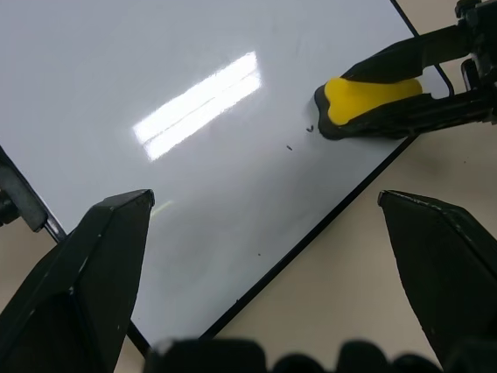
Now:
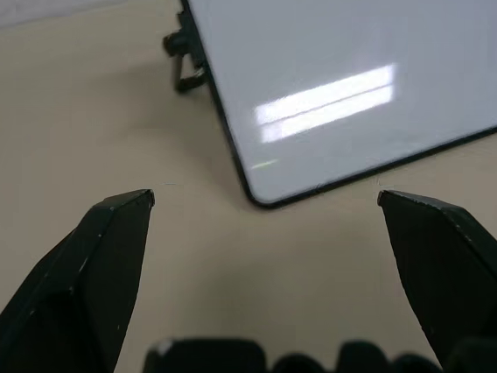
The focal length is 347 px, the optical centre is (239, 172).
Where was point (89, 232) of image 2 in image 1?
on the gripper
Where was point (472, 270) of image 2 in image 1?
on the gripper
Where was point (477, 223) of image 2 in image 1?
on the gripper
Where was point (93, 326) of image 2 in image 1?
on the gripper
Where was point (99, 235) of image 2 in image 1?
on the gripper
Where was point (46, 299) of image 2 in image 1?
on the gripper
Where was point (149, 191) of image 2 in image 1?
on the gripper
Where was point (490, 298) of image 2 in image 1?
on the gripper
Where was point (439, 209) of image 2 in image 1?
on the gripper
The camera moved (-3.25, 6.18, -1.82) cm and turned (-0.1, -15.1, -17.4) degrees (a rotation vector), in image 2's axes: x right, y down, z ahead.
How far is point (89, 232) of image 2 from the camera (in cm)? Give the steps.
Match in image 1: it moves with the camera, so can't triangulate
Depth by eye ≈ 7.0 cm
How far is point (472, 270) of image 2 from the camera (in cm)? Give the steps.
Match in image 1: it moves with the camera, so can't triangulate
Depth by eye ≈ 6.6 cm
